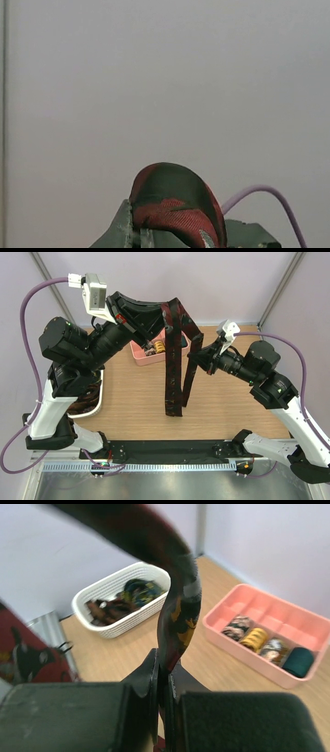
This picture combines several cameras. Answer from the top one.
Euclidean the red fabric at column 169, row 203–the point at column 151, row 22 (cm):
68.7
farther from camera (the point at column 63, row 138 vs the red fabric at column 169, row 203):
point at column 63, row 138
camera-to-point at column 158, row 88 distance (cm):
78.5
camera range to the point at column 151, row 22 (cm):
76.5
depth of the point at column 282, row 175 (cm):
73.9
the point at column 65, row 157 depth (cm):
88.8
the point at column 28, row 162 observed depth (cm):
92.5
